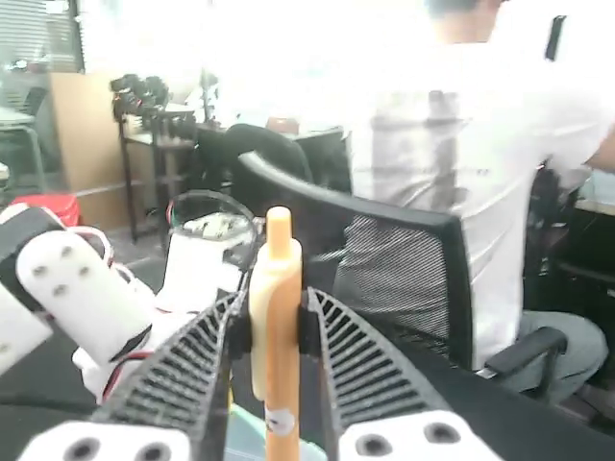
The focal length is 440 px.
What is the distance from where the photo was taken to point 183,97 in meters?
2.448

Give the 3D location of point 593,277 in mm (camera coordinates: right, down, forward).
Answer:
(785, 139, 1181)

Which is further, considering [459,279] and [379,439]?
[459,279]

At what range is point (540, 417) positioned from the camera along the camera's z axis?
18.48 inches

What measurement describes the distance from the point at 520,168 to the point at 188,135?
5.680 ft

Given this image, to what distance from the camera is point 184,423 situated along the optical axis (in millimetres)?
81

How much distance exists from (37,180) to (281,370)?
275.5cm

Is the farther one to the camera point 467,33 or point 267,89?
point 267,89

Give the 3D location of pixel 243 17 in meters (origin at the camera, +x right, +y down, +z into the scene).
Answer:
(-0.336, -1.195, 2.520)

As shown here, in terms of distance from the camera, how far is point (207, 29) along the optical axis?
2541 millimetres

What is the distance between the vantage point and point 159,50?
2576 mm

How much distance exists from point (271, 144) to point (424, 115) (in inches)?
24.26

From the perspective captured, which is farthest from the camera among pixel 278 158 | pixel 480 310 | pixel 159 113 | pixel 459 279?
pixel 159 113

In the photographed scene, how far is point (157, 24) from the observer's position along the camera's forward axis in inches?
100.00

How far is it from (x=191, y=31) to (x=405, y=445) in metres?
2.808

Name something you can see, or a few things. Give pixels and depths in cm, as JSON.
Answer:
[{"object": "yellow pen", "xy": [277, 279], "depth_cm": 11.9}]

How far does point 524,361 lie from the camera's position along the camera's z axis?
26.77 inches

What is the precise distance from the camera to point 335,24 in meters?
2.238
